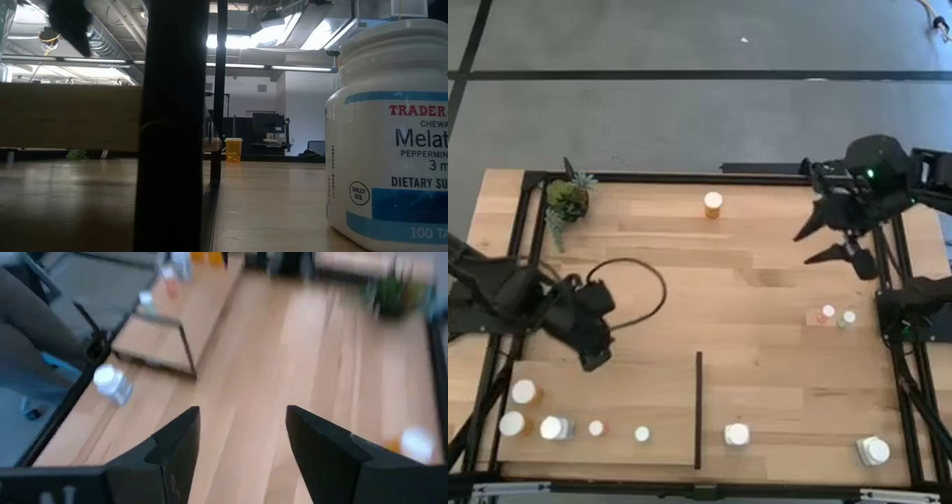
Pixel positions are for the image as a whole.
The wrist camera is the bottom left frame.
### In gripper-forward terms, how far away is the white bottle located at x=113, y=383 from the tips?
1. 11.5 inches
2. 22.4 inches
1.

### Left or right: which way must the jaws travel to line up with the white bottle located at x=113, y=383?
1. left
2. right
1.

